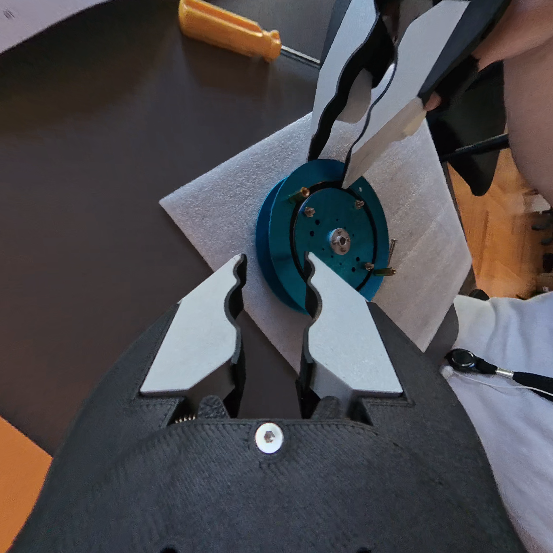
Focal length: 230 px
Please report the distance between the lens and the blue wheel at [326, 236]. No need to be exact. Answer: Maybe 7 in.
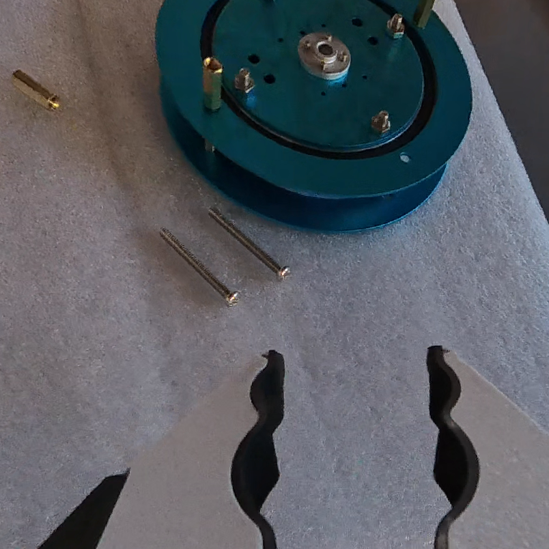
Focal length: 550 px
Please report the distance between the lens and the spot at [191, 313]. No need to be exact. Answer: Maybe 8 in.
